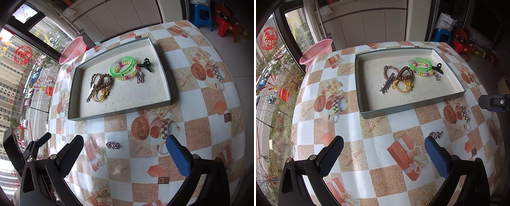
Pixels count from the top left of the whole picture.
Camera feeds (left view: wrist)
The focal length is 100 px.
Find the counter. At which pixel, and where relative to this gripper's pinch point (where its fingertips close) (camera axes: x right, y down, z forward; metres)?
[197,101], offset (0.158, -0.051, 0.041)

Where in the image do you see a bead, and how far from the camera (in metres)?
(101, 94), 0.272 metres

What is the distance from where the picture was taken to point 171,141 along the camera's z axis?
93 mm

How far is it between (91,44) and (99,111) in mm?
1254

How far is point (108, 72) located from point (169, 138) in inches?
10.18

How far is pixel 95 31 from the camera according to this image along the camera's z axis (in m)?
1.025

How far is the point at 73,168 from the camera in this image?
0.845 feet

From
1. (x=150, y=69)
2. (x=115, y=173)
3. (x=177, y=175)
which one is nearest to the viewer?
(x=177, y=175)

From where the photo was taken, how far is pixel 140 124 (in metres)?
0.212

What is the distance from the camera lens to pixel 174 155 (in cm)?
8.1

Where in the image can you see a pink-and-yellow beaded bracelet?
[127,77]

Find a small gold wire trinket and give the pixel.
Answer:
[103,194]

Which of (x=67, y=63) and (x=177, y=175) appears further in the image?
(x=67, y=63)

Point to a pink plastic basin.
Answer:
[73,49]

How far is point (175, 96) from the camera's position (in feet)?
0.637

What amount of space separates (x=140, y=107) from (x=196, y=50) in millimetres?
240

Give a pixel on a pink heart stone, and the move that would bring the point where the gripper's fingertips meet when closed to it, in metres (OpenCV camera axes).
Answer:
[112, 145], offset (-0.030, 0.053, 0.091)

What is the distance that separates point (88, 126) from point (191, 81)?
0.303 metres

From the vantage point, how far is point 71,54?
721 mm

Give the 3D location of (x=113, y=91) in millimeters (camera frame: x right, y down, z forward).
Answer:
(-31, -46, 260)

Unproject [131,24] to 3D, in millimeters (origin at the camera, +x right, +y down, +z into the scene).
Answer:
(104, -1147, 967)

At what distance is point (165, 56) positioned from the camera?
8.90 inches
